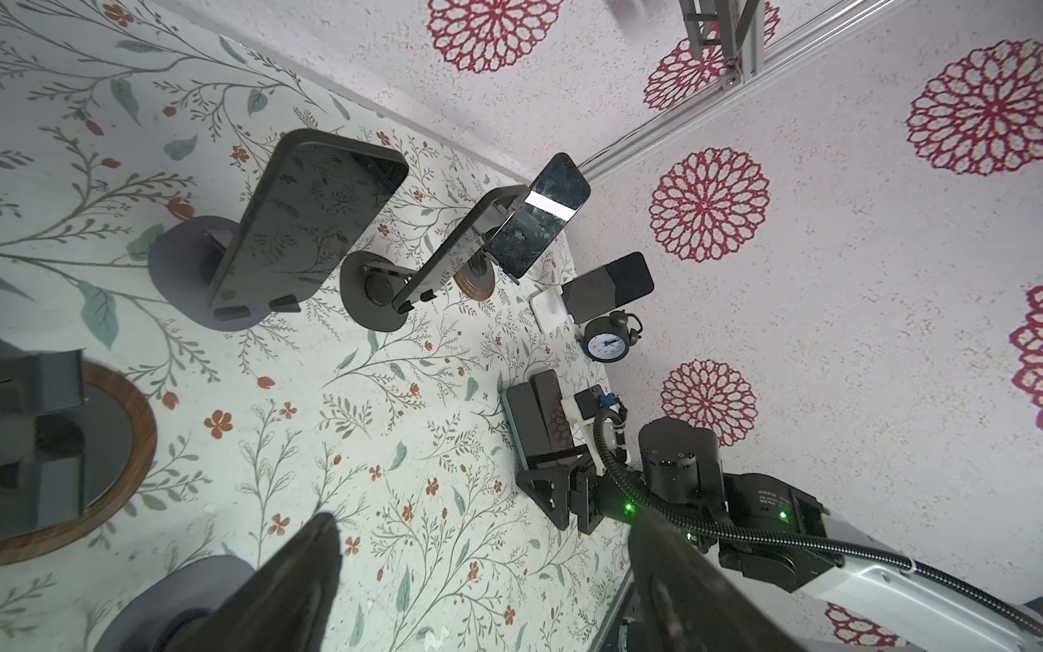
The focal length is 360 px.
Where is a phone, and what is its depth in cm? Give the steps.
Location: (610, 286)
Edge pixels: (565, 306), (648, 270)
Span in pixels = √((648 - 565)² + (306 - 270)²) = 90 px
Physical span ≈ 14.8 cm
Distance from the camera = focal length × physical span / span in pixels = 360 × 14.8 / 90 = 59.2 cm
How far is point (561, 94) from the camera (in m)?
0.611
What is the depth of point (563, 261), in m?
0.799
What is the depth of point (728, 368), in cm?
72.7
